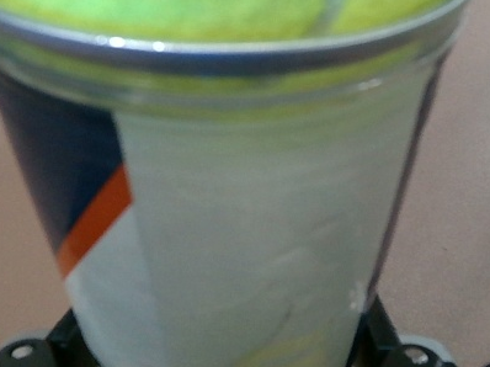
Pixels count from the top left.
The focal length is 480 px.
(1) Locate an upright tennis ball can and estimate the distance from the camera (cm).
Solution: (260, 244), 7.7 cm
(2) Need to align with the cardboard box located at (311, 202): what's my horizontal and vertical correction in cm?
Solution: I can't see the cardboard box here.
